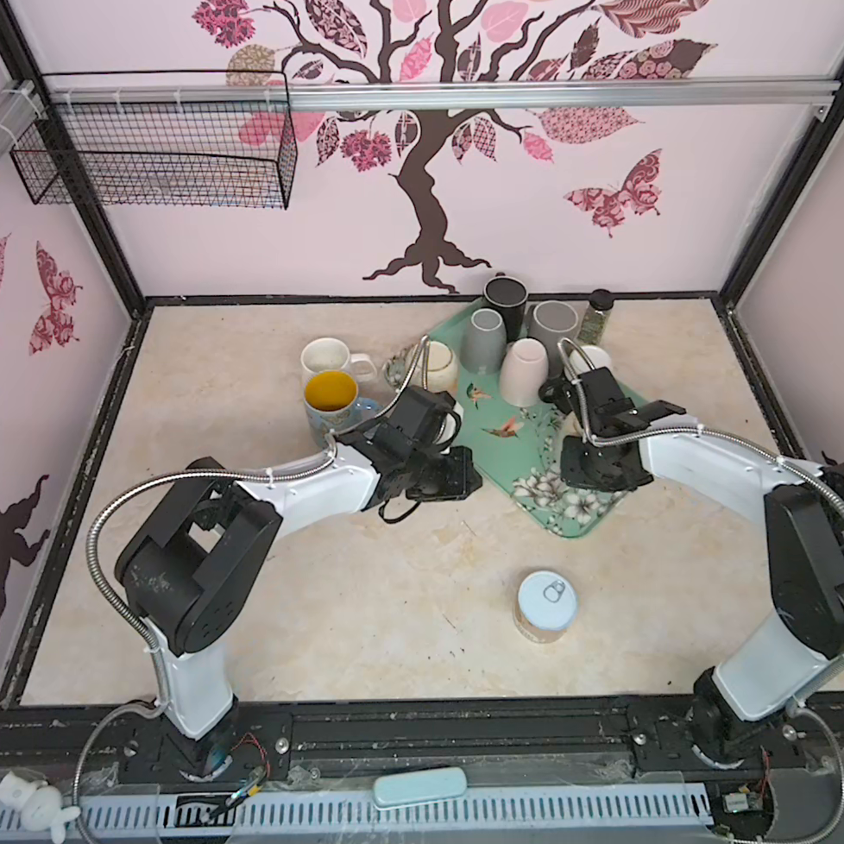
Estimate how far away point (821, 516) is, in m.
0.478
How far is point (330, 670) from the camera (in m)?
0.811
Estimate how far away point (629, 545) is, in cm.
91.8
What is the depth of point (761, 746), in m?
0.700
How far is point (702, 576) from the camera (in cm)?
89.8
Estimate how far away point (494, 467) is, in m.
0.991
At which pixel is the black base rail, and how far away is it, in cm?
(657, 740), 75.1 cm
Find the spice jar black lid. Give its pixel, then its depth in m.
(592, 328), 1.126 m
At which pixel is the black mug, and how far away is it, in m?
(506, 292), 1.111 m
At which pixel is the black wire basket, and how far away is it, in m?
(126, 126), 0.950 m
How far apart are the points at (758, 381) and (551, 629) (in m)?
0.679
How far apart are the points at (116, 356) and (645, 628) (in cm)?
101.7
